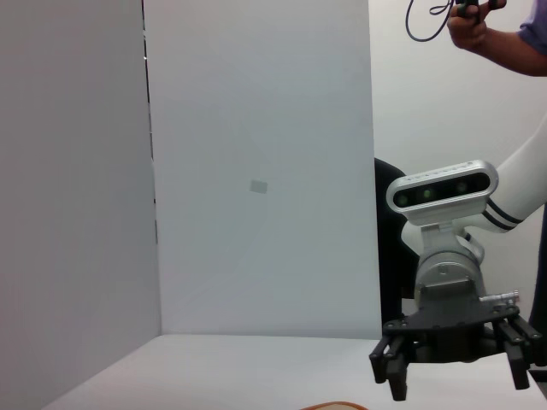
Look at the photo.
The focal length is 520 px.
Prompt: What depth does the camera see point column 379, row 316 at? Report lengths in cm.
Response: 91 cm

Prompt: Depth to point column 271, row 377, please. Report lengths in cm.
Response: 75 cm

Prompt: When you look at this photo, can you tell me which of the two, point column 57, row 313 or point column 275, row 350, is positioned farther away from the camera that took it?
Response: point column 275, row 350

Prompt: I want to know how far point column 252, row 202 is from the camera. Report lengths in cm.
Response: 95 cm

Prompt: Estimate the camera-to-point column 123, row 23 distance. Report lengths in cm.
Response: 91 cm

